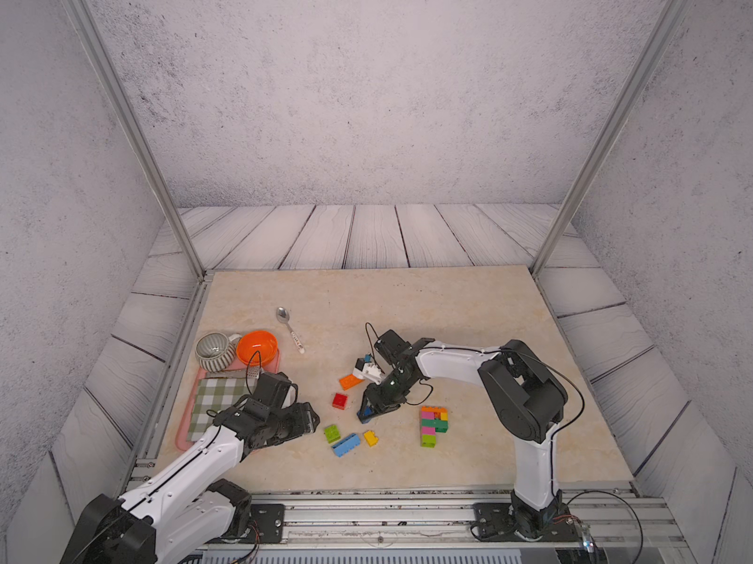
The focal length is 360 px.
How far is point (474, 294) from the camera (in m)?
1.18
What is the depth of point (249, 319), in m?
1.11
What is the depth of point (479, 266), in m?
1.27
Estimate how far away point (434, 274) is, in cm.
123.9
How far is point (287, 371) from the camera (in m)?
0.99
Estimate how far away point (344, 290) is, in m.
1.19
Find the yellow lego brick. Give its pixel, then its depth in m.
(370, 438), 0.858 m
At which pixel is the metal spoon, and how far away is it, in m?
(282, 312), 1.099 m
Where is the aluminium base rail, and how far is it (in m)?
(379, 513), 0.768 m
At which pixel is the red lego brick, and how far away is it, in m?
(340, 400), 0.913 m
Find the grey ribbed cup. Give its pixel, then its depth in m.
(215, 352), 1.018 m
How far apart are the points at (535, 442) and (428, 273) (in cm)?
76.5
